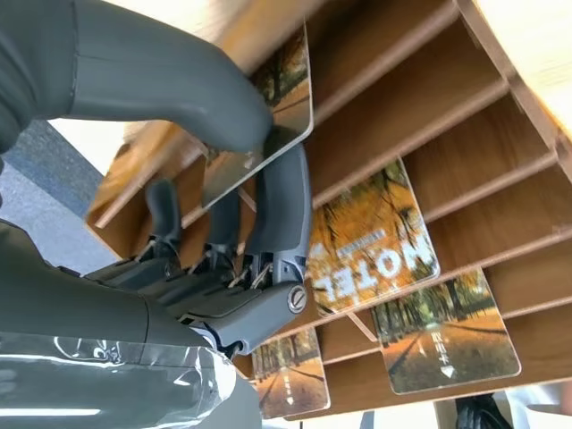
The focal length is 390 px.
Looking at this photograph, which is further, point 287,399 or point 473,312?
point 287,399

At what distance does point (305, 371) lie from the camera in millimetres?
183

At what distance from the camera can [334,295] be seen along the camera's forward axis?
0.136m

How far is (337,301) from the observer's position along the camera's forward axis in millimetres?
134

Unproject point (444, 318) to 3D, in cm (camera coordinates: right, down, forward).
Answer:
(5.7, 3.7, 13.9)

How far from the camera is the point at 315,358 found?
18.0 cm

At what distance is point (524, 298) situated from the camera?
0.127 metres

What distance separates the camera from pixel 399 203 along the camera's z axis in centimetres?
12.5

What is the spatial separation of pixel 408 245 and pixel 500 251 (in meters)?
0.028

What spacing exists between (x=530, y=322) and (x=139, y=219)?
18.4cm

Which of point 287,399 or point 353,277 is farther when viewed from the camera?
point 287,399

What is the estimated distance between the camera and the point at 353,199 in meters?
0.138

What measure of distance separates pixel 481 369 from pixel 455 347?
1.0cm

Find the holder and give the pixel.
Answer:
(466, 134)

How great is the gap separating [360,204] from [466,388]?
78 millimetres

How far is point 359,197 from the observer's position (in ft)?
0.449

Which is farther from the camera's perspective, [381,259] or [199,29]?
[199,29]

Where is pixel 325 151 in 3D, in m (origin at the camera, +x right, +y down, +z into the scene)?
(0.014, -0.023, 0.139)
